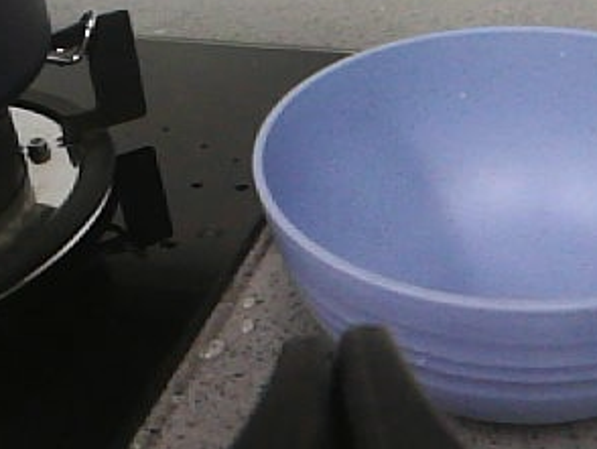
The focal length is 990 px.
Question: How far from the camera would you say point x=202, y=1 is? [centimetres]
Answer: 56.7

Question: Point x=484, y=194 is how far from the camera? [centimetres]
Answer: 34.5

Question: Report the depth value at point x=439, y=431. [centimetres]
Answer: 9.0

Question: Please report the distance between the lens and point x=382, y=200. [centimetres]
Answer: 34.0

